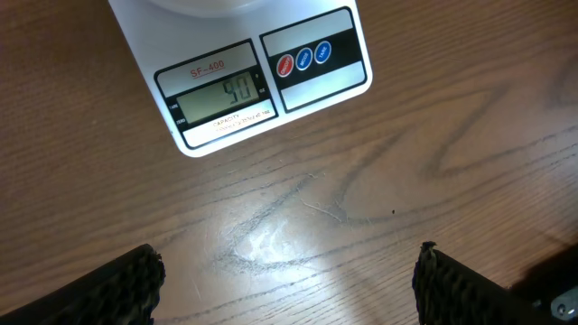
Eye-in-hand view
- How far must the end effector travel sideways and vertically to aim directly at the scale at (135, 36)? Reply in plain English.
- Centering the claw on the scale at (135, 36) means moving it 94mm to the left and 63mm up.
- how far till the fingertips are even with the scale at (135, 36)
Reply in plain English.
- In the pointing direction, the distance still to close between the jaws and the scale at (135, 36) is 122mm.
